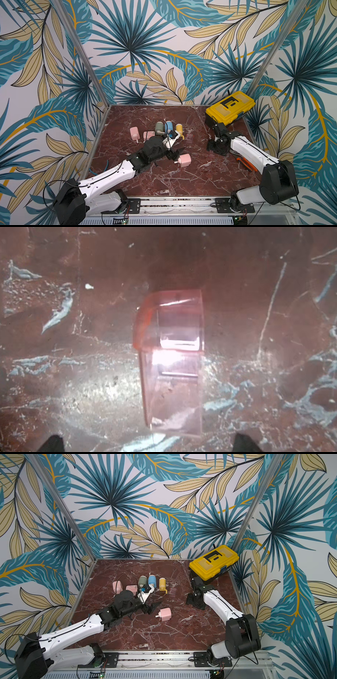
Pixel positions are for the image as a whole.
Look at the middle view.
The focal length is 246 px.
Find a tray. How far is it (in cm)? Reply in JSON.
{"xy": [172, 365], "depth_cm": 16.6}
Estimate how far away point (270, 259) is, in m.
0.141
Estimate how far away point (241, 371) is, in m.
0.160
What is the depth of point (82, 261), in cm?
15.7
